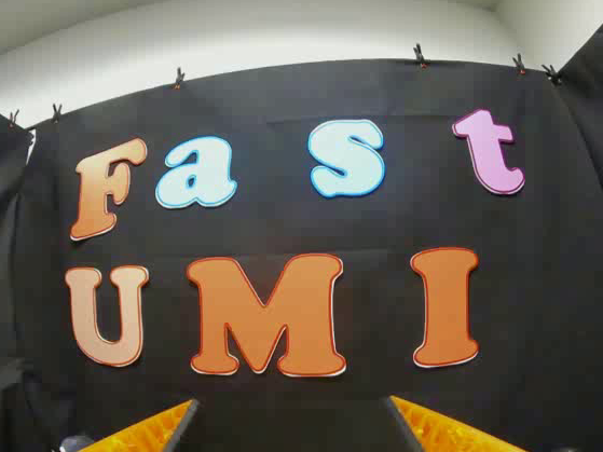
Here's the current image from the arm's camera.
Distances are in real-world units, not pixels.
the spot at pixel (x=323, y=277) to the spot at pixel (x=73, y=402) straight line: 90.0cm.
depth of the spot at pixel (x=188, y=277): 82.4cm.
measured depth of the spot at pixel (x=33, y=146): 108.0cm.
viewer distance to the spot at pixel (x=73, y=402): 80.1cm.
camera-to-spot at pixel (x=546, y=139) distance: 82.6cm.
Distance (the spot at pixel (x=33, y=146), the spot at pixel (x=188, y=277)): 97.3cm.
